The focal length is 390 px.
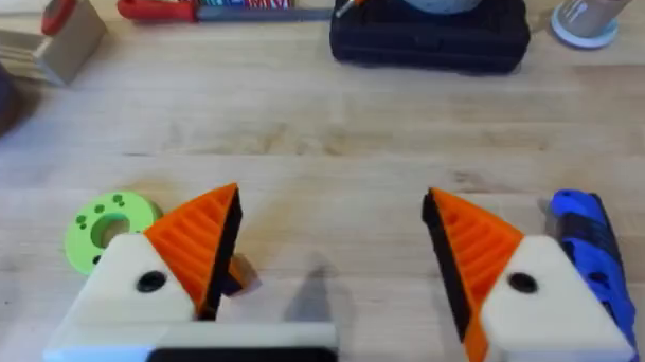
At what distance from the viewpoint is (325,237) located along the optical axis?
39.5 cm

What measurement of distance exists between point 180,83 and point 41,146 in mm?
176

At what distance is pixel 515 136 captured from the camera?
17.45 inches

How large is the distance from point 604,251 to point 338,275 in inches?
9.42

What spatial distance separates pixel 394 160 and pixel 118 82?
1.208ft

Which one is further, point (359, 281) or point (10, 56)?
point (10, 56)

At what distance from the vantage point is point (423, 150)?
1.437 ft

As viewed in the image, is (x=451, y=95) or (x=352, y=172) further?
(x=451, y=95)

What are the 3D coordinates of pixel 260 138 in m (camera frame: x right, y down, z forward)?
(-0.073, -0.050, 0.455)

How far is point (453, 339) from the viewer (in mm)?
347

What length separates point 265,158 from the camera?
0.441 meters

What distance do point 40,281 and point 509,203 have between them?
481mm

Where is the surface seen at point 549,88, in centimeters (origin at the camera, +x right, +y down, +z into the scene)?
(28.1, -11.5, 47.3)

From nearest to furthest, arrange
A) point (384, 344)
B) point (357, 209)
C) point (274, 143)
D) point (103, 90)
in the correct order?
point (384, 344), point (357, 209), point (274, 143), point (103, 90)

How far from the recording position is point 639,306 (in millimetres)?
353

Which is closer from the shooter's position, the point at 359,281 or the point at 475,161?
the point at 359,281

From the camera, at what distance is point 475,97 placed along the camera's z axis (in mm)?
470

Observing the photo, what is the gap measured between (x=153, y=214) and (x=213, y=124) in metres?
0.131

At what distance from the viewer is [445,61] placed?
1.543ft

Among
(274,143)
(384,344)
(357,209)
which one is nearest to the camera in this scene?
(384,344)

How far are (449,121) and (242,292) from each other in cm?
30.1

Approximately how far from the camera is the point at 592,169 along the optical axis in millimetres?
419

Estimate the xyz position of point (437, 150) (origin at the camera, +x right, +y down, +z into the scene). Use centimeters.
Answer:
(13.1, -3.4, 43.7)
